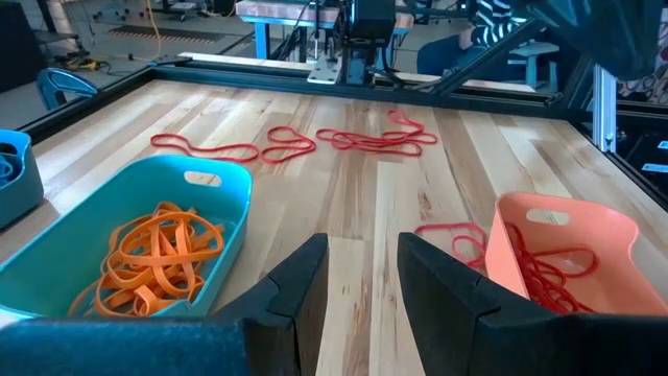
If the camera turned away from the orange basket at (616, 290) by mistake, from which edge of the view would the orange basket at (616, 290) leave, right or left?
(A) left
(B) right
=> (B) right
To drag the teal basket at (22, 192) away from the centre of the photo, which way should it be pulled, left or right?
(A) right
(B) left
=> (B) left
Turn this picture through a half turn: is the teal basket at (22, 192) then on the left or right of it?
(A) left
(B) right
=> (B) right
